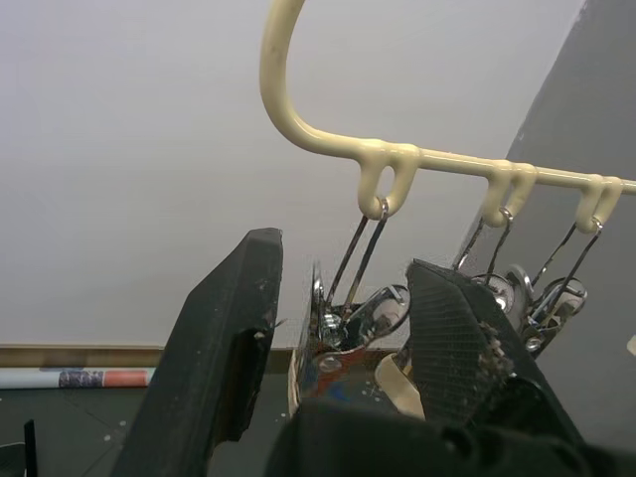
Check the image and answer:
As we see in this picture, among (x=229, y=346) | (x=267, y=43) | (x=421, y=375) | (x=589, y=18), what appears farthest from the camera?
(x=589, y=18)

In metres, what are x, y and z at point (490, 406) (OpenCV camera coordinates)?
(0.028, 0.027, 0.063)

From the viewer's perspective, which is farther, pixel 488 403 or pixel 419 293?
pixel 419 293

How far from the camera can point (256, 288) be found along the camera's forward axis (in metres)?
0.072

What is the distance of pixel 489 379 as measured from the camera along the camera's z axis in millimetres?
64

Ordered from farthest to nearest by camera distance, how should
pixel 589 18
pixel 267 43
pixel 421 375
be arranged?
pixel 589 18, pixel 267 43, pixel 421 375

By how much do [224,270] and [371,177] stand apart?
9.5 cm

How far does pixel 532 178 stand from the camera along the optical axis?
0.506 feet

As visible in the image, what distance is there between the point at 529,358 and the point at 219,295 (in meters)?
0.055

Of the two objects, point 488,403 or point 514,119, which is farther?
point 514,119

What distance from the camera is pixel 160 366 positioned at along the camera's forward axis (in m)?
0.061

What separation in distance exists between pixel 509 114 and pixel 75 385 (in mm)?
1165

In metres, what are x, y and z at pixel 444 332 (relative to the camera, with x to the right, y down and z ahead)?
(0.026, 0.020, 0.080)

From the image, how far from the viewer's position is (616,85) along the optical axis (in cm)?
70.4

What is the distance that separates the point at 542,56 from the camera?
2.714ft

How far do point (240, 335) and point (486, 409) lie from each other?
0.042m

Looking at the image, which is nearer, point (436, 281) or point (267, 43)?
point (436, 281)

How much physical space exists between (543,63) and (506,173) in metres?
0.879

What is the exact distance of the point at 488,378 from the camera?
6.4 cm

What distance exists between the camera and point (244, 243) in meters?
0.085

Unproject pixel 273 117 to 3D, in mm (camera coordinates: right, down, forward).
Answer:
(-16, -43, 141)

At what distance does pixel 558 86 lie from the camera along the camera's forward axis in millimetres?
800
